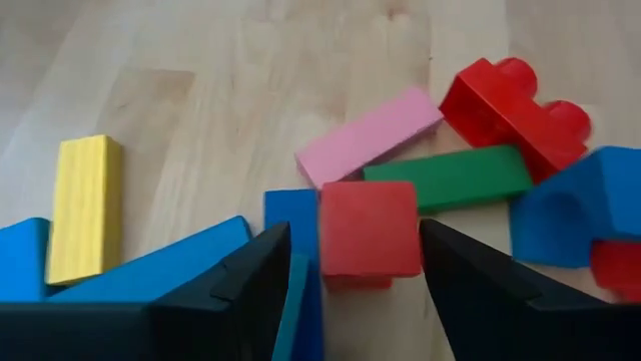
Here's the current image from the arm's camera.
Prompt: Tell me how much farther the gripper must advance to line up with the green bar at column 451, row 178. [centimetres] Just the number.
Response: 4.5

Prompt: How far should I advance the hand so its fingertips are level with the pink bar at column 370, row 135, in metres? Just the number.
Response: 0.064

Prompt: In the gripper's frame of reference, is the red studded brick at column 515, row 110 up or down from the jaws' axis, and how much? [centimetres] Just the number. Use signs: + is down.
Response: -3.7

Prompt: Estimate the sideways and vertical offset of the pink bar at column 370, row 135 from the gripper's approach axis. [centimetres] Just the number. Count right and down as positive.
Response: (+1.3, -2.3)

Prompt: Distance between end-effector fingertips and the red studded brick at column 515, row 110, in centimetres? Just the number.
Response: 9.8

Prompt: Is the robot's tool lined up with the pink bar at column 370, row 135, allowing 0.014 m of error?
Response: no

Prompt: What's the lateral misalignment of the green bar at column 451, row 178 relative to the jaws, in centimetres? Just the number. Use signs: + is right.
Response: +4.9

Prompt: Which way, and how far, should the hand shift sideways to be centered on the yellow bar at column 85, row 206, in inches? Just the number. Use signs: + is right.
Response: -4.8

